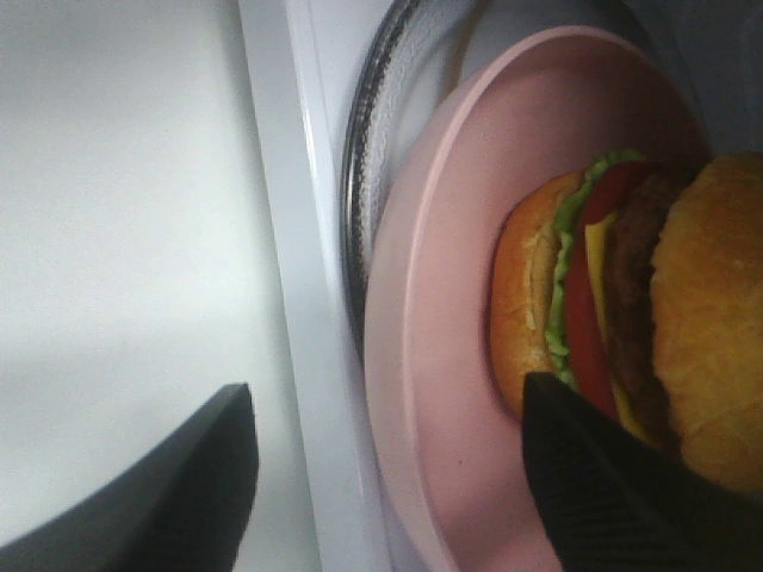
The vertical direction in the picture that takes the burger at (626, 292) to the pink plate at (574, 94) is up.
Looking at the gripper, you'd find the burger at (626, 292) off to the right in this shot.
Best lateral move for the gripper to clear the pink plate at (574, 94): left.
